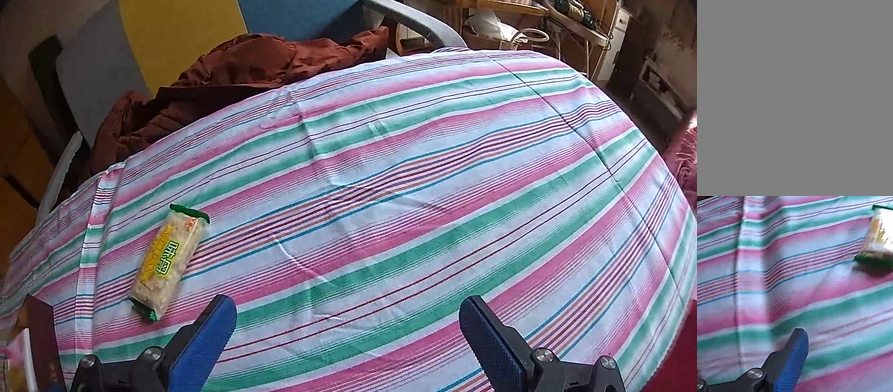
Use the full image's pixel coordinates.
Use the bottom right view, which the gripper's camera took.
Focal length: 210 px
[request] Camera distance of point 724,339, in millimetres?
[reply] Roughly 213 mm.
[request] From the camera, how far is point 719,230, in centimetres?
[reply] Roughly 32.1 cm.
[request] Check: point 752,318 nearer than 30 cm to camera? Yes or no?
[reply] Yes.
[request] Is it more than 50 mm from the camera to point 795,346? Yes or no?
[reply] Yes.
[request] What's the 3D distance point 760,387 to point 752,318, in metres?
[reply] Roughly 0.147 m.
